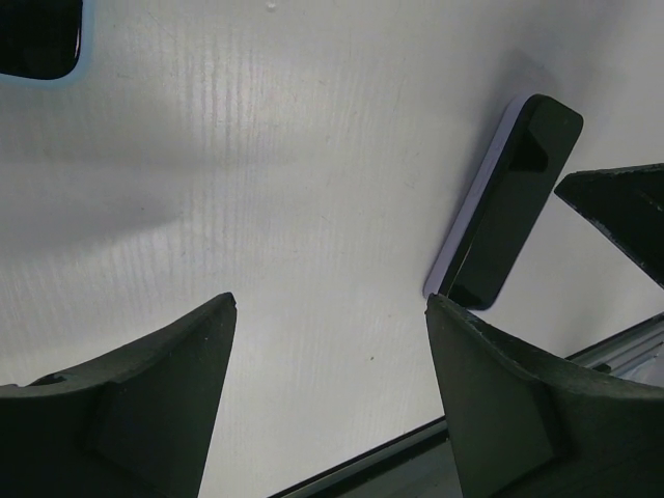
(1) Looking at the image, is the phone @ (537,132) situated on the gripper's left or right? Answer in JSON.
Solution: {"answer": "right"}
